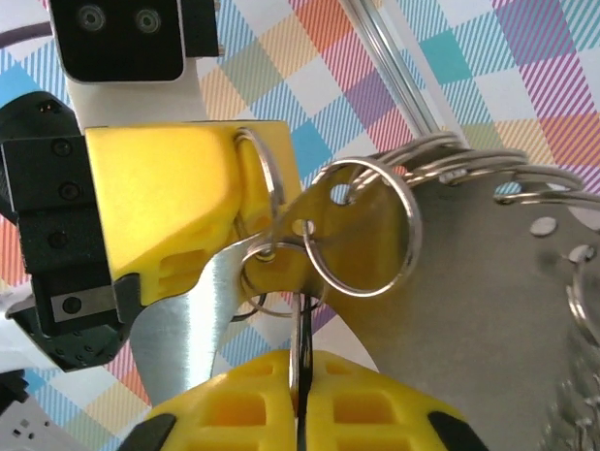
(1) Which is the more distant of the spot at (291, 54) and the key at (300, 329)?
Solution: the spot at (291, 54)
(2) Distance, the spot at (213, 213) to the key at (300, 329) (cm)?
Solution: 3.0 centimetres
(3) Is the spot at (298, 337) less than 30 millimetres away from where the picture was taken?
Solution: no
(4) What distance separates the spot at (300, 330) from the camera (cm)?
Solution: 8.0 centimetres
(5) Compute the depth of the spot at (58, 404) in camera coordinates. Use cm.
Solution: 69.8 centimetres
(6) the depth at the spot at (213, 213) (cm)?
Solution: 7.0 centimetres
